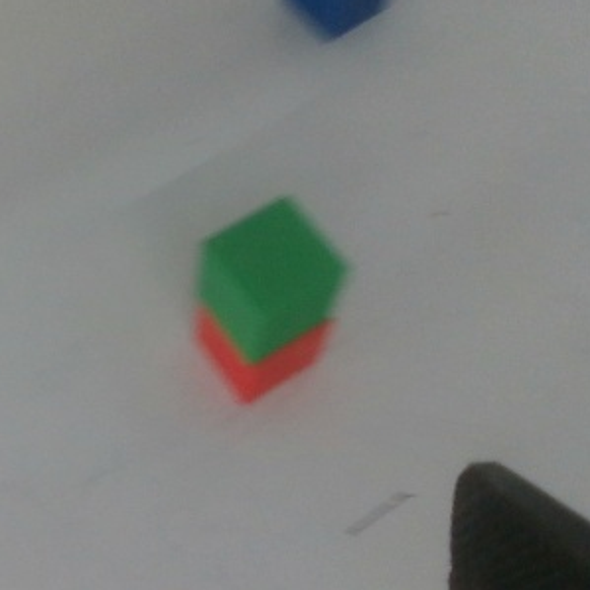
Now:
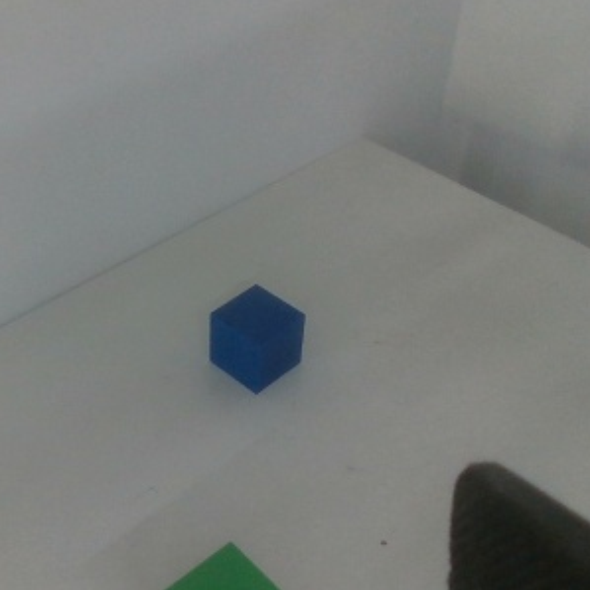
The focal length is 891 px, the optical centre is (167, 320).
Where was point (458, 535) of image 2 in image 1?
on the gripper
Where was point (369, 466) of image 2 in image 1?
[444, 131]
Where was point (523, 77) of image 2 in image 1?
out of view
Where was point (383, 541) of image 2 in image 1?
[446, 211]
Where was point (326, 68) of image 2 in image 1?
out of view
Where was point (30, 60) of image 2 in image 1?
out of view
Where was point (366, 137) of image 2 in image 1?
out of view
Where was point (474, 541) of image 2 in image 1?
on the gripper
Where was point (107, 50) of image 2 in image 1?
out of view
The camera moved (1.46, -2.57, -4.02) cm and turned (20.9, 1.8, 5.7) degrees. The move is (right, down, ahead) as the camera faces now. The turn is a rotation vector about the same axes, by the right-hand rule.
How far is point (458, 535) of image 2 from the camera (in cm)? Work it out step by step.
Match in image 1: it moves with the camera, so can't triangulate
Estimated depth ≈ 11.5 cm
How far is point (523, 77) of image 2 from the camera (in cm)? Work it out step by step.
Match in image 1: out of view, so can't triangulate
Estimated depth ≈ 91.7 cm
